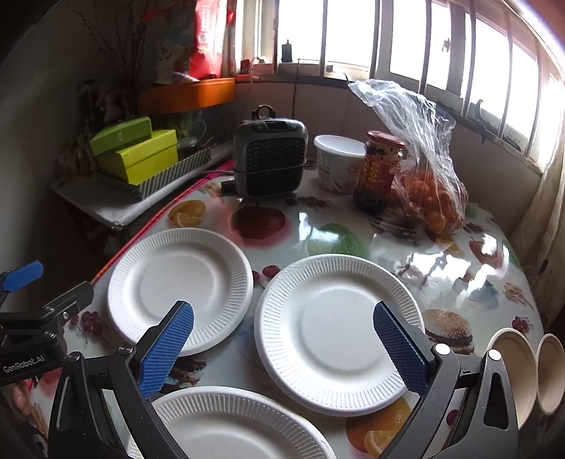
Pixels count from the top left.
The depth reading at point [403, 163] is 35.2 centimetres.
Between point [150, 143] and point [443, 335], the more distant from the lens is point [150, 143].
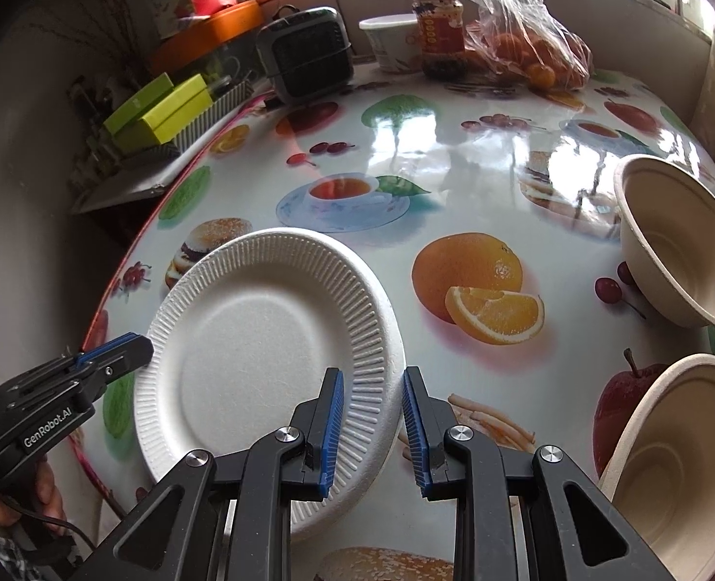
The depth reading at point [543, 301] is 14.2 centimetres.
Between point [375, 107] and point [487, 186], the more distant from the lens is point [375, 107].
